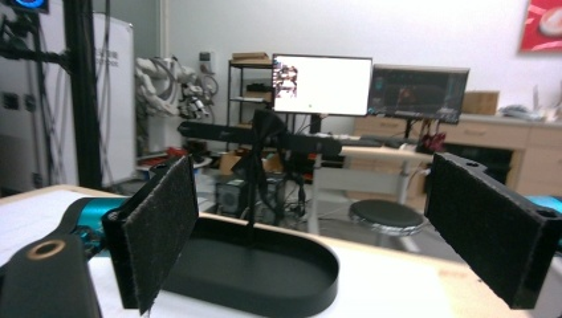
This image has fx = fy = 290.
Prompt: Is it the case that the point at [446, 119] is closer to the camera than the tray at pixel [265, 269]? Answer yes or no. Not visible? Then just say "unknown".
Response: no

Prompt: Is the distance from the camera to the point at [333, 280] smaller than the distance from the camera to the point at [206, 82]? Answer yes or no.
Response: yes

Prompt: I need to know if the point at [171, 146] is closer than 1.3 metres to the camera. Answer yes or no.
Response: no

